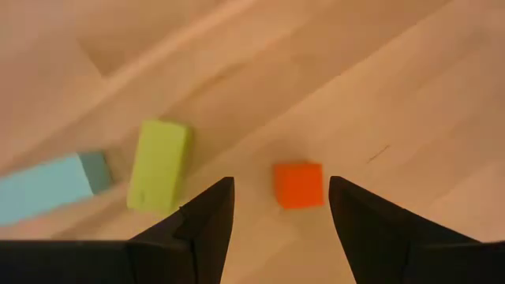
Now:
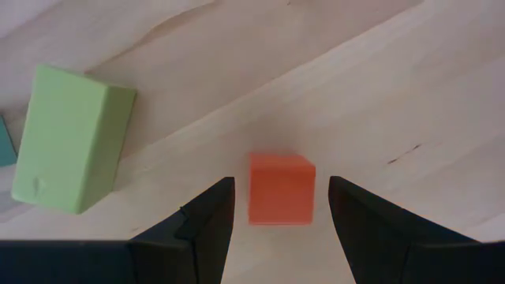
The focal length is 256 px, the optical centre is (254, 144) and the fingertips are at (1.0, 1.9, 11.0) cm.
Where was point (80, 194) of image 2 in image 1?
[171, 202]
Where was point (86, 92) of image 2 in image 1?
[174, 133]
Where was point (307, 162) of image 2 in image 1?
[314, 165]
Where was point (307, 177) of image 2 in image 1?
[316, 174]
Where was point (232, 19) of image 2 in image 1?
[255, 73]
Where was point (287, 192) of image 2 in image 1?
[306, 184]
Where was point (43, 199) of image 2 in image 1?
[147, 206]
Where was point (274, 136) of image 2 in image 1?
[289, 149]
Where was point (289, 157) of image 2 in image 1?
[301, 162]
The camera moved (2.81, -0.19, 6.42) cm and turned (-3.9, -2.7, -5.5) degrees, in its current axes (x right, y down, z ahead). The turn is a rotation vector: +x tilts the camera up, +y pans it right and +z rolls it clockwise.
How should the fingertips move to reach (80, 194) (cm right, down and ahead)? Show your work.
Same point in image 1: (171, 202)
Lens distortion: small
With the camera's turn undone = (171, 202) rotated by (3.9, 2.7, 5.5) degrees = (181, 176)
Disparity in x = 181 − 80 = 101 px
Pixels from centre = 181 − 254 = -73 px
Depth = (focal length × move right − pixels from centre × move ahead) ÷ disparity = (256 × 2.81 − (-73) × 6.42) ÷ 101 = (719.36 − (-468.66)) ÷ 101 = 1188.02 ÷ 101 = 11.8 cm
Right of the camera ≈ -8.2 cm
Down from the camera ≈ 2.3 cm
Offset = (right, down, depth) − fingertips = (-8.2, 2.3, 11.8) − (1.0, 1.9, 11.0) = (-9.2, 0.4, 0.8) cm
Would the fingertips close on that exact spot? no
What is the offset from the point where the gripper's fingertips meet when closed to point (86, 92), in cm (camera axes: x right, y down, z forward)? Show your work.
Same point in image 1: (174, 133)
Lens distortion: small
With the camera's turn undone = (174, 133) rotated by (3.9, 2.7, 5.5) degrees = (189, 109)
Disparity in x = 189 − 86 = 103 px
Pixels from centre = 189 − 254 = -65 px
Depth = (focal length × move right − pixels from centre × move ahead) ÷ disparity = (256 × 2.81 − (-65) × 6.42) ÷ 103 = (719.36 − (-417.3)) ÷ 103 = 1136.66 ÷ 103 = 11.0 cm
Right of the camera = (x − centre x) × depth ÷ focal length = (86 − 254) × 11.0 ÷ 256 = -7.2 cm
Down from the camera = (y − centre y) × depth ÷ focal length = (92 − 144) × 11.0 ÷ 256 = -2.2 cm
Offset = (right, down, depth) − fingertips = (-7.2, -2.2, 11.0) − (1.0, 1.9, 11.0) = (-8.2, -4.1, 0.0) cm
Would the fingertips close on that exact spot? no
